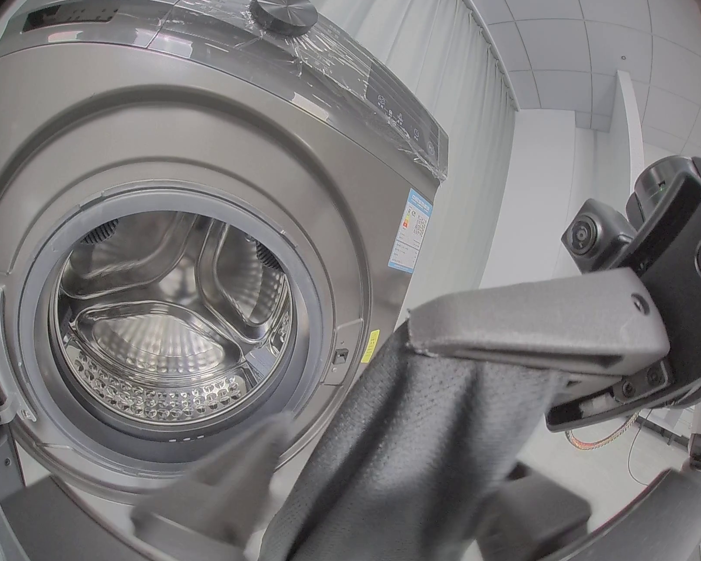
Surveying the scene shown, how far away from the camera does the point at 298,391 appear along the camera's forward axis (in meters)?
0.27

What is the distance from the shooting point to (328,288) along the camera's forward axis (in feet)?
0.83

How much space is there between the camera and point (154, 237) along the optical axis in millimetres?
330

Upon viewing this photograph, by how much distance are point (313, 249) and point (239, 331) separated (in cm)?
37.3

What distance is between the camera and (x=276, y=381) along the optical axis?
290mm

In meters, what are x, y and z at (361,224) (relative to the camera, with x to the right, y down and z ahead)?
(0.012, -0.062, 0.249)

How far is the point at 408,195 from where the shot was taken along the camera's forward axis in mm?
281

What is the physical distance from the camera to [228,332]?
47.1 cm

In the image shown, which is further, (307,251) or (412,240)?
(412,240)

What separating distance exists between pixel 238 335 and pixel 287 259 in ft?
1.24

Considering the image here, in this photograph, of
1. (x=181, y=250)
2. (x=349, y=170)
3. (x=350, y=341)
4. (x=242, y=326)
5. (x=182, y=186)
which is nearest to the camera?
(x=182, y=186)

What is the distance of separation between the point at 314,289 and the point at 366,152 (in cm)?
15.5

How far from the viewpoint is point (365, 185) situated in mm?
234

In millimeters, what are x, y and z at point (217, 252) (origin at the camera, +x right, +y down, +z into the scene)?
(-272, -60, 423)

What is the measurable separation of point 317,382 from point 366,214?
0.730 feet

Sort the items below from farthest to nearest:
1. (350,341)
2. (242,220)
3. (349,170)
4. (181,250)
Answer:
(181,250) → (350,341) → (349,170) → (242,220)

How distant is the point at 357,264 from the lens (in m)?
0.27

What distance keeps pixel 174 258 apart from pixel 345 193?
355 millimetres

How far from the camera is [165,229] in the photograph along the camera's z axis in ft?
1.11

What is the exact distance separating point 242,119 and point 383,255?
0.691ft

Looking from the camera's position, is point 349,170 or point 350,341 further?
point 350,341

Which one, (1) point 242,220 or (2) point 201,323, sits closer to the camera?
(1) point 242,220

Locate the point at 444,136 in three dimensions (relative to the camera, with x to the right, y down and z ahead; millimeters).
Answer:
(144, -228, 305)
